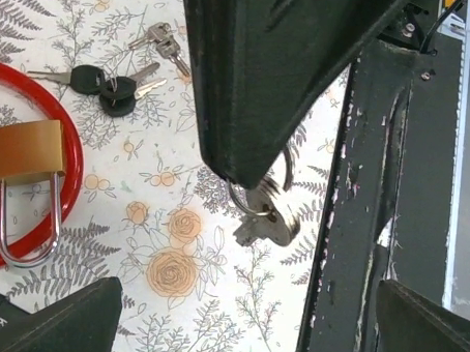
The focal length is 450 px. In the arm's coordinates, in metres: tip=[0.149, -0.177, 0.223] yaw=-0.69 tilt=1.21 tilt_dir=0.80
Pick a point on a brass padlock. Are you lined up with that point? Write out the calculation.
Brass padlock: pixel (25, 150)
Where the gripper would land if lowered straight down: (191, 340)
Error right in the image ≈ -0.134 m
Error up in the image ≈ 0.131 m
Image right, in the arm's axes = (cos(yaw), sin(yaw)) = (cos(-0.69), sin(-0.69)) = (0.771, -0.637)
Image up, in the arm's axes = (-sin(yaw), cos(yaw)) = (0.637, 0.771)
Move = error right * image right + error up * image up = -0.134 * (0.771, -0.637) + 0.131 * (0.637, 0.771) = (-0.020, 0.186) m
Goal = tip + move = (0.149, -0.177) + (-0.020, 0.186) = (0.129, 0.009) m
Length of the move = sqrt((-0.020)^2 + 0.186^2) = 0.187 m
Lined up (within 0.02 m)? 0.187 >= 0.02, so no
